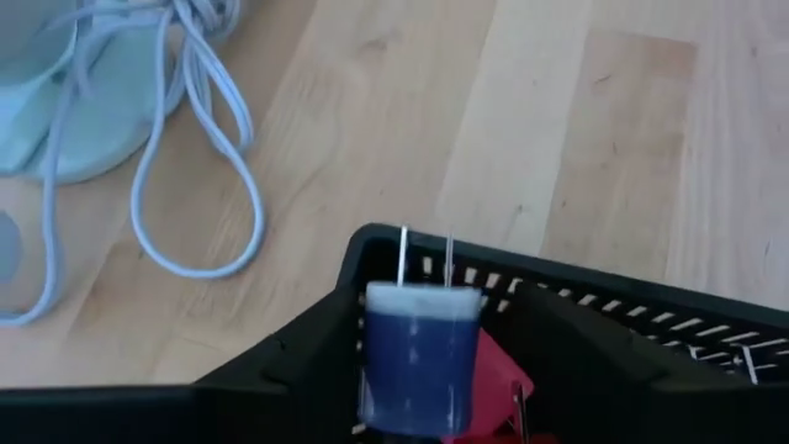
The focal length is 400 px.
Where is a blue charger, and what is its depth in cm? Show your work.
Pixel: (419, 358)
Opposite edges: (364, 326), (478, 340)
Apparent size = sqrt((478 - 364)**2 + (340 - 326)**2) = 115 px
Real size ~ 2.7 cm
Distance = focal length * real size / apparent size = 400 * 2.7 / 115 = 9.4 cm
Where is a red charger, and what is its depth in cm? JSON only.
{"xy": [501, 369], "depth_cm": 11.9}
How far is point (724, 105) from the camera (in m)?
0.173
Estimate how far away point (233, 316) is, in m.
0.171
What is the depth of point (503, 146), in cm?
18.0
